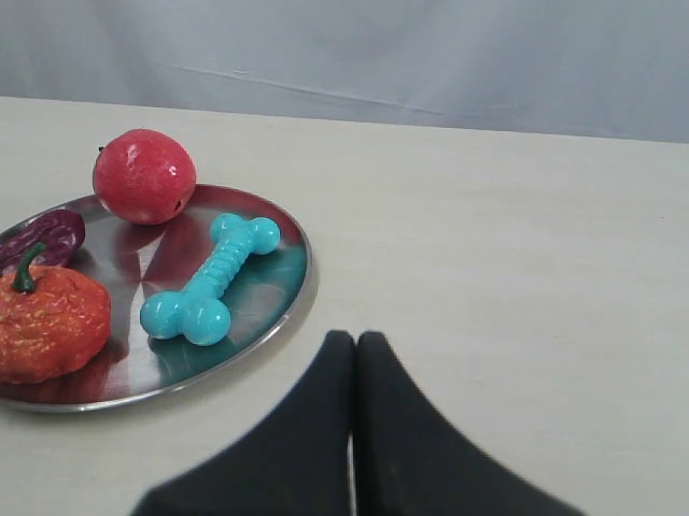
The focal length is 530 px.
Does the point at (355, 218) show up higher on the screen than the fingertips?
yes
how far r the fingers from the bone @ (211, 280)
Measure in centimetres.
28.0 centimetres
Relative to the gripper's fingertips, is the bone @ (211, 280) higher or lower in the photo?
higher
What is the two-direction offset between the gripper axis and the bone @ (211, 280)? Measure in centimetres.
left 9.4 centimetres, down 9.0 centimetres
